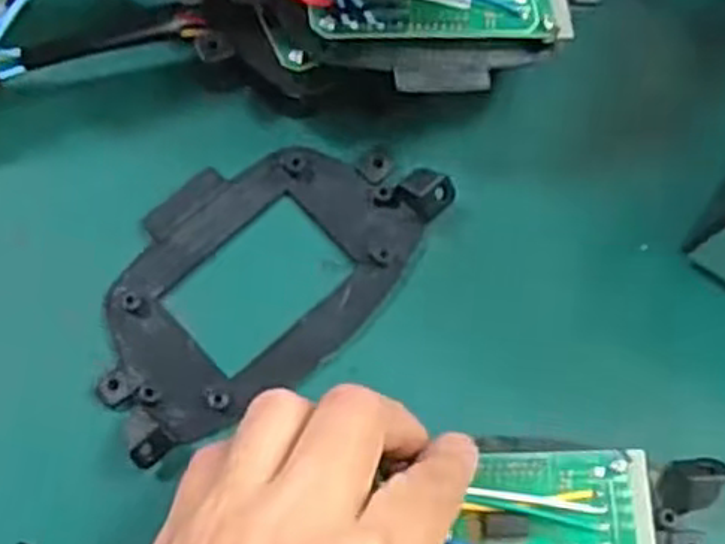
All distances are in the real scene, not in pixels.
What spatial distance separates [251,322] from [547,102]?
120 millimetres

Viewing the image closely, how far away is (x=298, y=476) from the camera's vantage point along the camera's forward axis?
0.216 meters

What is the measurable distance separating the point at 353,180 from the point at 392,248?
0.025 m

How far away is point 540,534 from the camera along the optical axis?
0.263m

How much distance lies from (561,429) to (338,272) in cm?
8.5

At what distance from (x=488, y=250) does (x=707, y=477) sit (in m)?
0.094

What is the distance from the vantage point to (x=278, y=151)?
11.83 inches

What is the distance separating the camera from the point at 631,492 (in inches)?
10.62

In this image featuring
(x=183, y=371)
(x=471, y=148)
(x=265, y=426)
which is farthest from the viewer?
(x=471, y=148)

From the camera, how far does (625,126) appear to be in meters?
0.312

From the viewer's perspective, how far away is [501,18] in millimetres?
287

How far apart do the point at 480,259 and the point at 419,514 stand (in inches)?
4.14

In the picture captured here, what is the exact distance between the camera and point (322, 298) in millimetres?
288

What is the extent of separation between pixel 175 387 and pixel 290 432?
2.39 inches

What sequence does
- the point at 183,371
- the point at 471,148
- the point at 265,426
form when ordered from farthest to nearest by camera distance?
the point at 471,148, the point at 183,371, the point at 265,426

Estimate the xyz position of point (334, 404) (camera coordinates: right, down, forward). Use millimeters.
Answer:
(-7, 33, 231)

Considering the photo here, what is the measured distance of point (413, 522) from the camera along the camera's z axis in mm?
213

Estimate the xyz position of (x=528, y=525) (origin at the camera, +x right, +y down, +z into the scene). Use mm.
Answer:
(47, 73, 263)

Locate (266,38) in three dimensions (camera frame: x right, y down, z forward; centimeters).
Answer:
(-2.9, -7.0, 28.7)

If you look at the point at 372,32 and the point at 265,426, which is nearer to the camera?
the point at 265,426

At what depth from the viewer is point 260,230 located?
292 millimetres

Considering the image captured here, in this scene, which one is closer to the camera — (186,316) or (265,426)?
(265,426)

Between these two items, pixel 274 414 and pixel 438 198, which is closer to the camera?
pixel 274 414
